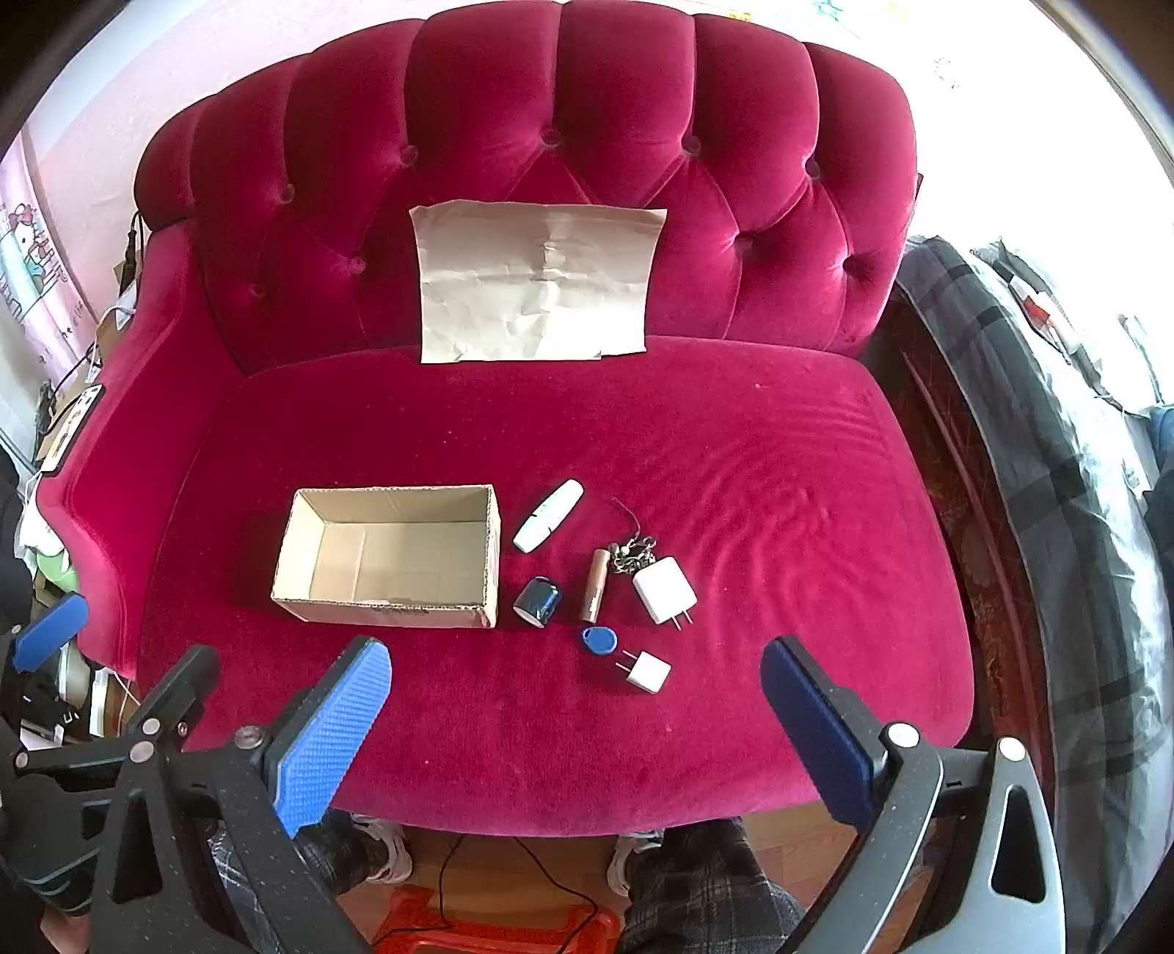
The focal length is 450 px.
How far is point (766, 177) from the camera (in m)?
0.439
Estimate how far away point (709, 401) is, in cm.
55.2
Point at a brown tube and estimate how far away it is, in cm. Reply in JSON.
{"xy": [596, 574], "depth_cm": 43.1}
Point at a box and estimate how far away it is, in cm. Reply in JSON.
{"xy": [368, 555], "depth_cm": 44.0}
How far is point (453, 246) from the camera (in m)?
0.492
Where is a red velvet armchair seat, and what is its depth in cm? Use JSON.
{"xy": [266, 369], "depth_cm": 61.7}
